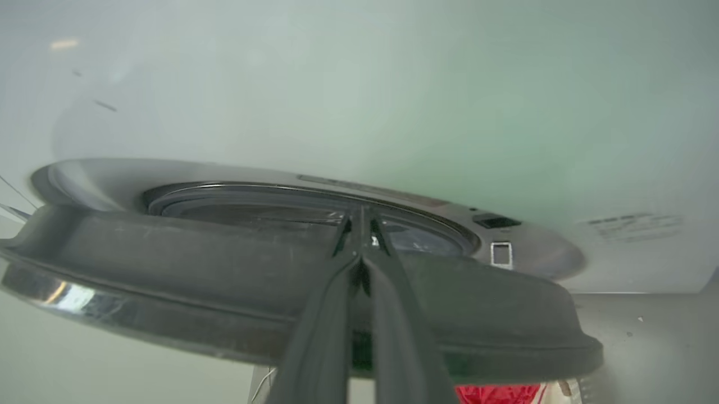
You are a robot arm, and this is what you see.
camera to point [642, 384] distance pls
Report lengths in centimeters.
Point [642, 384] appears at a camera distance of 40.0 cm.
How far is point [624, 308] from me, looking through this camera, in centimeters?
Point [624, 308] has a depth from the camera of 43.7 cm.
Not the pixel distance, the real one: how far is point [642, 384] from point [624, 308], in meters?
The distance from point [642, 384] to point [624, 308] is 0.114 m.
